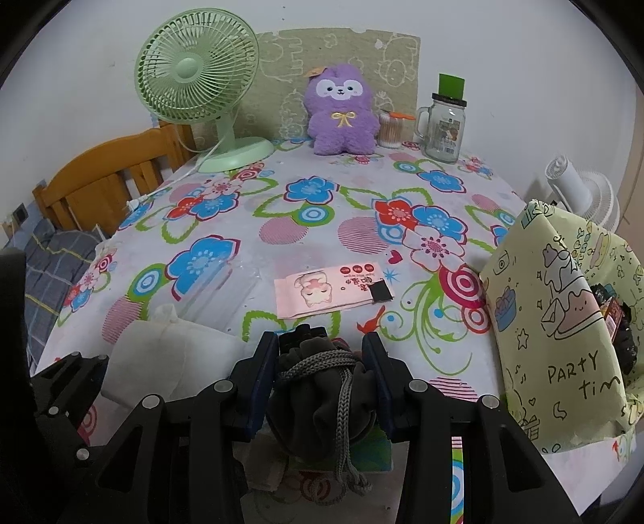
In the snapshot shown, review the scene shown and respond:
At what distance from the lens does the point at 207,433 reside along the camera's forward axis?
0.05 metres

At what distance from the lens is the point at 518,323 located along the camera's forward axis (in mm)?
125

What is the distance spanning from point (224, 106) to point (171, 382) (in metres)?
0.40

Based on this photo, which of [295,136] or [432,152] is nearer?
[432,152]

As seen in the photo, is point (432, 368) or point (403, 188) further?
point (403, 188)

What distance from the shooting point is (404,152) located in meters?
0.44

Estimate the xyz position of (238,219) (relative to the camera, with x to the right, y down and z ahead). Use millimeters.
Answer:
(-99, -69, 285)

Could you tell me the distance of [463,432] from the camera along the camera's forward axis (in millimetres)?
62

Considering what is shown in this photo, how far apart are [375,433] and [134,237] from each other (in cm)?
36.6

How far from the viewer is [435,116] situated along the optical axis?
1.200 feet

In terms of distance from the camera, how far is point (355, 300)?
186mm

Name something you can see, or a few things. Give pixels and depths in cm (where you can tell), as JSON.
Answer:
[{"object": "dark grey drawstring pouch", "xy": [322, 399], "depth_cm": 9.2}, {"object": "pink wet-wipe pack", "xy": [332, 290], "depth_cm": 19.2}, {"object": "yellow-green paper bag", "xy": [564, 323]}, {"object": "white fan", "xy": [580, 194]}]

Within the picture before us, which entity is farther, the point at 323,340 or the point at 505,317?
the point at 505,317

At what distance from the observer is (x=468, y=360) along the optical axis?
0.15 metres

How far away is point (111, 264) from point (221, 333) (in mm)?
244

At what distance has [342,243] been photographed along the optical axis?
0.803 feet

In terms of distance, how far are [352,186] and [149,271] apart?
0.28m

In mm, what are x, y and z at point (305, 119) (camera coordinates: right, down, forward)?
(-35, -368, 499)
